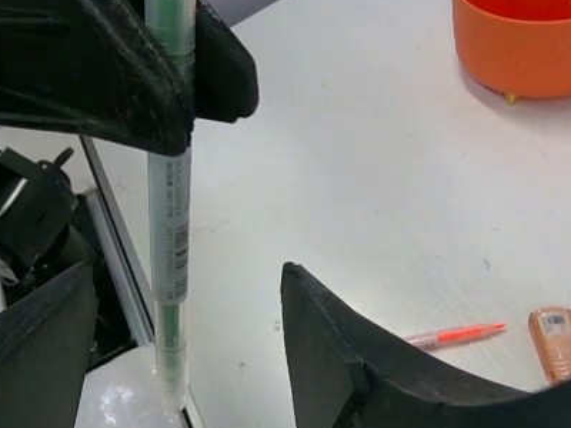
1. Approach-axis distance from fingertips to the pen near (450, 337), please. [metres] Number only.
0.095
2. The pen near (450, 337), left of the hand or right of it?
right
